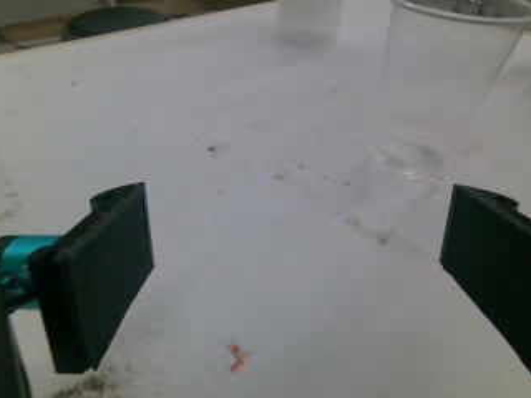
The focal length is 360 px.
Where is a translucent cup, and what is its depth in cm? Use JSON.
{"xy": [309, 17], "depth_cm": 37.2}
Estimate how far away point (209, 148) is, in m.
0.237
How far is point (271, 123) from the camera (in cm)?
26.4
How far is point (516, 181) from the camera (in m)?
0.227
